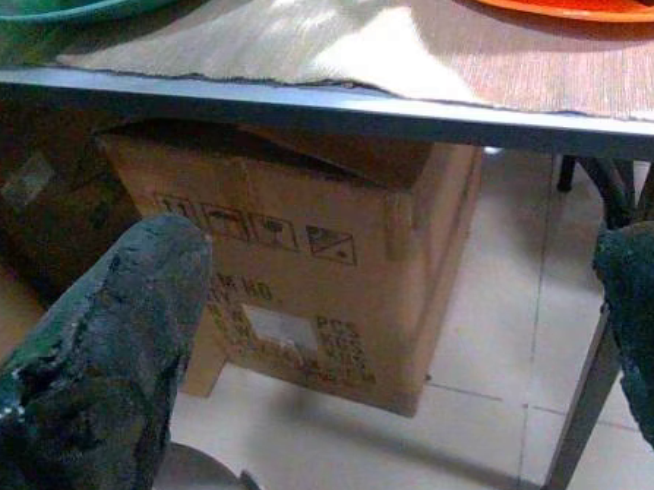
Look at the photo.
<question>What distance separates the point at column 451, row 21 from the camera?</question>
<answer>Approximately 299 millimetres.</answer>
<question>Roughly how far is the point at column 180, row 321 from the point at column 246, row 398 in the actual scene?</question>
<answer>Approximately 868 millimetres.</answer>
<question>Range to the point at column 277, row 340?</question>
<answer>Approximately 832 millimetres.</answer>
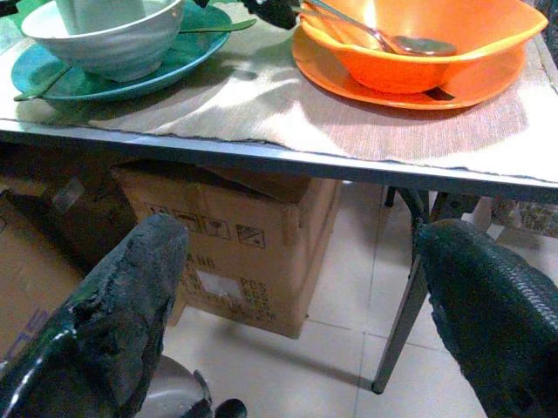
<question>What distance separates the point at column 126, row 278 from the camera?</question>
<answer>Approximately 69 millimetres.</answer>
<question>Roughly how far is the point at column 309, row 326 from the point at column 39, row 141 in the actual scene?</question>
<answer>Approximately 707 millimetres.</answer>
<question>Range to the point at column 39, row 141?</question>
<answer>Approximately 339 millimetres.</answer>
